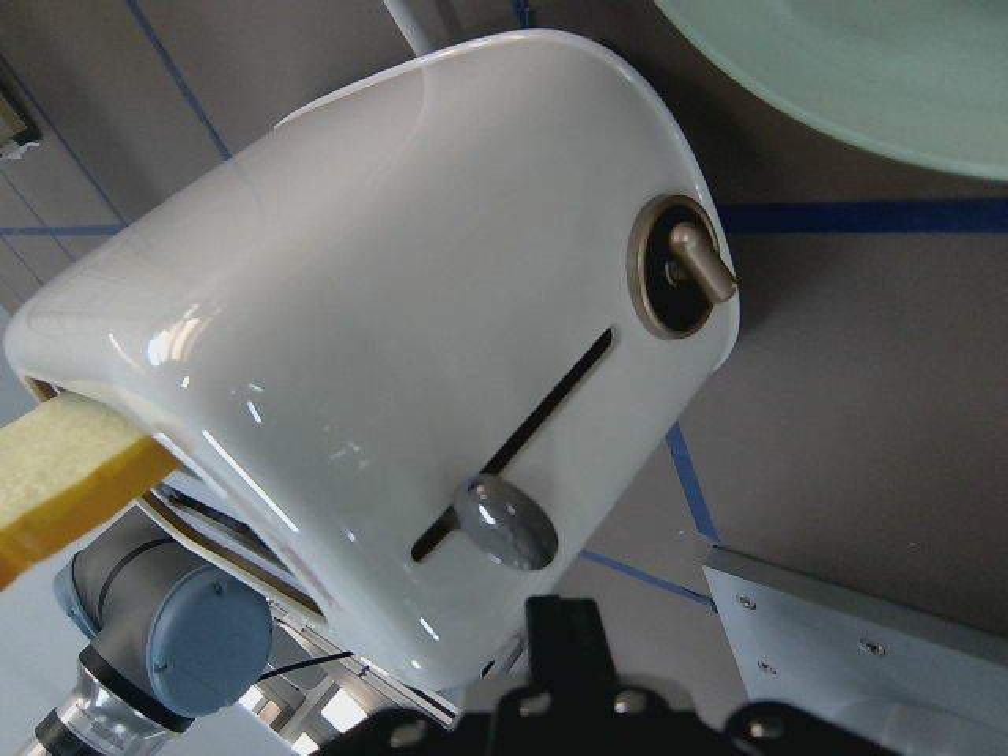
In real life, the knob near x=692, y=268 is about 3.8 cm long.
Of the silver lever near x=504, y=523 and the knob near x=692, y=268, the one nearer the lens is the silver lever.
